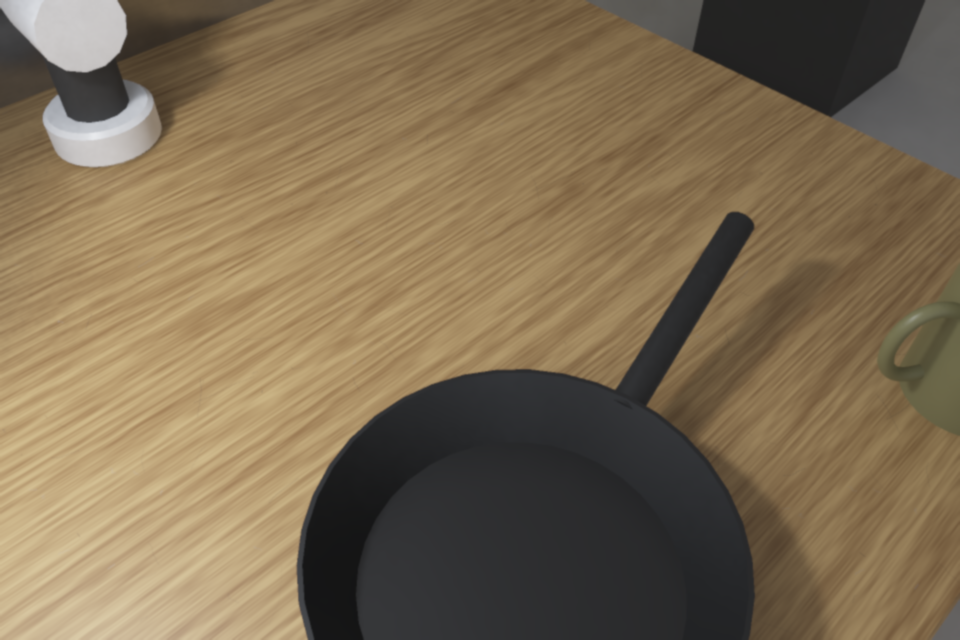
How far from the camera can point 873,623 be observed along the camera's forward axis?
0.47 meters

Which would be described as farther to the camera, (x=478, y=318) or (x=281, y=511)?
(x=478, y=318)

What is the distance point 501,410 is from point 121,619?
0.25 m

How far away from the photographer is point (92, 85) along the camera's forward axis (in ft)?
2.30

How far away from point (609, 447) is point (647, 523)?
0.05 metres

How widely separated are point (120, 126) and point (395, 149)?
0.23 m

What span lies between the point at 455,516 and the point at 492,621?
6.8 centimetres

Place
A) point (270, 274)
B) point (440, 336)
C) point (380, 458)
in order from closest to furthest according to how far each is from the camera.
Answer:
point (380, 458)
point (440, 336)
point (270, 274)

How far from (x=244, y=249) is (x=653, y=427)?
351 millimetres

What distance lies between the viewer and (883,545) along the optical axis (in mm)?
505

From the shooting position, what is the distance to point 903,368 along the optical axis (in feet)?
1.83

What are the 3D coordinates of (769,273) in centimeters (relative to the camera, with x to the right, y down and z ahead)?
(22.3, -3.6, 66.0)

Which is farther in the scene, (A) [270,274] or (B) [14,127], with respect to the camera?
(B) [14,127]

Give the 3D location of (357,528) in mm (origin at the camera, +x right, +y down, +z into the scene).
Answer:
(-71, 121, 495)

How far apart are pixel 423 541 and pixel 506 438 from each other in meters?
0.09

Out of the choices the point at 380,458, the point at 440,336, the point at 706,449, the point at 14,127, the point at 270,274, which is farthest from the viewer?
the point at 14,127

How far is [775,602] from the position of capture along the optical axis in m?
0.48

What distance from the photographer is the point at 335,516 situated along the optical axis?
1.580 feet

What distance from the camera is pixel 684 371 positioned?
59.3 centimetres

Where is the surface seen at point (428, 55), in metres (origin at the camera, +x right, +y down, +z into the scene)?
(-0.052, -0.269, 0.868)

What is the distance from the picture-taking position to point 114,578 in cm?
48.6

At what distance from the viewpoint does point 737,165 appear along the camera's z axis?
2.463 ft

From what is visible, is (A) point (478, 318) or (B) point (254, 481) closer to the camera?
(B) point (254, 481)
